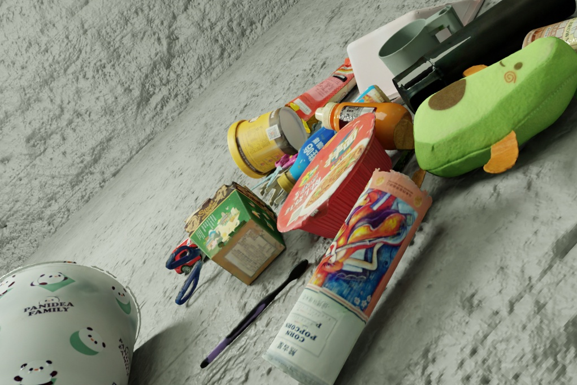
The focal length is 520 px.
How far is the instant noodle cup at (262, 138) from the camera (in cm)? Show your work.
Opposite edges: (231, 155), (304, 125)
True size: about 15.2 cm
Size in pixels = sqrt((304 - 231)^2 + (155 - 125)^2) = 79 px
Distance = focal length * true size / size in pixels = 520 * 15.2 / 79 = 100.1 cm
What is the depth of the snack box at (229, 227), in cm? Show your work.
Opposite edges: (205, 201), (270, 263)
True size: about 13.2 cm
Size in pixels = sqrt((270 - 205)^2 + (263 - 201)^2) = 90 px
Distance = focal length * true size / size in pixels = 520 * 13.2 / 90 = 76.3 cm
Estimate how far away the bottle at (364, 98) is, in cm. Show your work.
Opposite edges: (278, 184), (381, 90)
True size: about 22.1 cm
Size in pixels = sqrt((381 - 278)^2 + (184 - 90)^2) = 139 px
Distance = focal length * true size / size in pixels = 520 * 22.1 / 139 = 82.7 cm
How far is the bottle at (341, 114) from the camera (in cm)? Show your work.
Opposite edges: (316, 119), (412, 119)
True size: about 13.9 cm
Size in pixels = 412 - 316 = 96 px
Distance = focal length * true size / size in pixels = 520 * 13.9 / 96 = 75.3 cm
